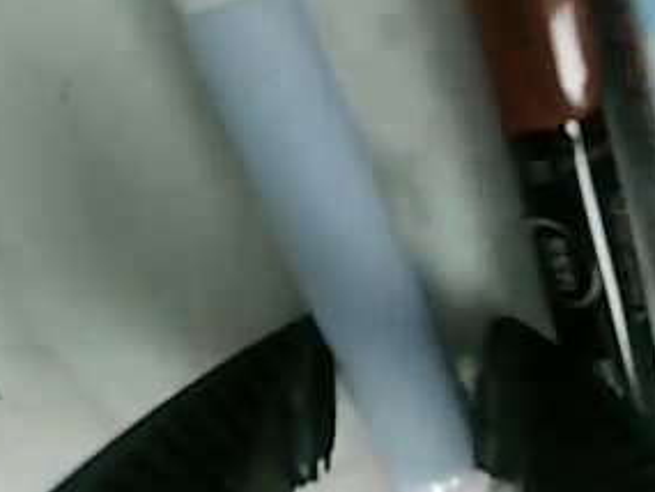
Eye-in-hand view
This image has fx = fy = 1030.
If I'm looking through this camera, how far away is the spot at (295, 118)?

12.1 centimeters

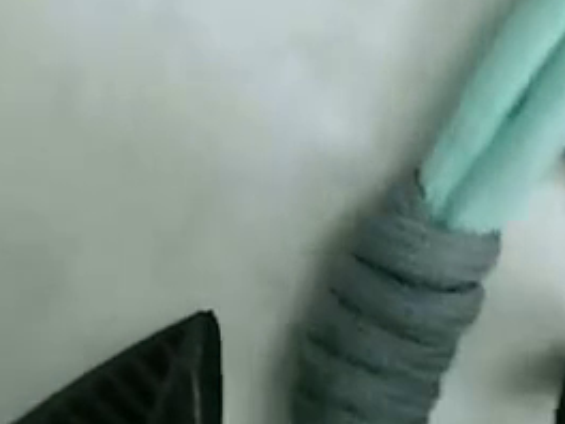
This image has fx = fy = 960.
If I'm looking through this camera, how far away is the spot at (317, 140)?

11.6 centimeters

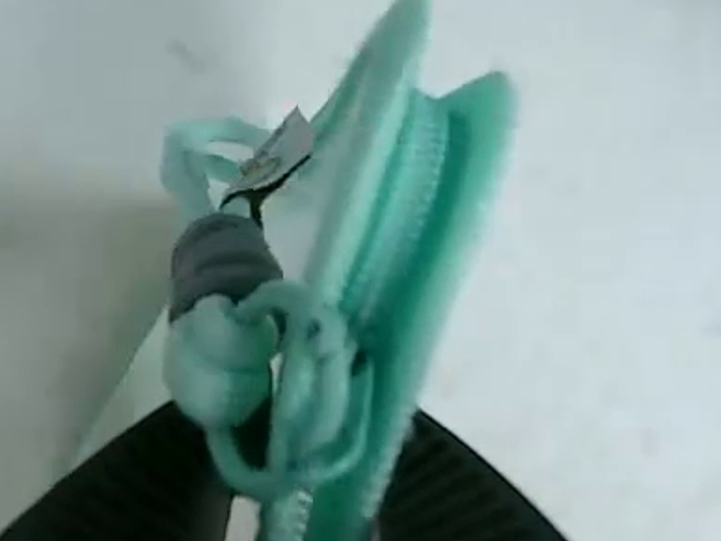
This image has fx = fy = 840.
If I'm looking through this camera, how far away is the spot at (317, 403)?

10.9 centimeters

